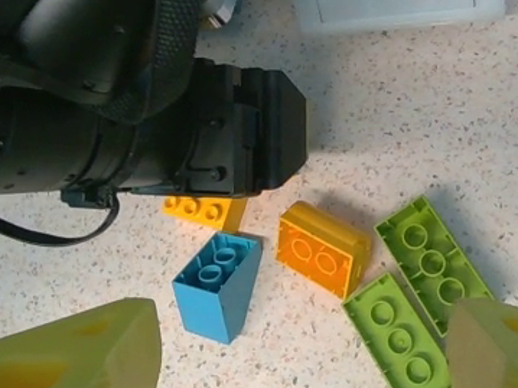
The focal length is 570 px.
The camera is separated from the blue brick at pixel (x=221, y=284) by 0.320 meters.
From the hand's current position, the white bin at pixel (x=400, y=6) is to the right.
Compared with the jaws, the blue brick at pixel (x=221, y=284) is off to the left.
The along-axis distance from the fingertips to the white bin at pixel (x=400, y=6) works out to 0.251 meters.
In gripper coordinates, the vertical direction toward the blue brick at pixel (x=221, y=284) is down.
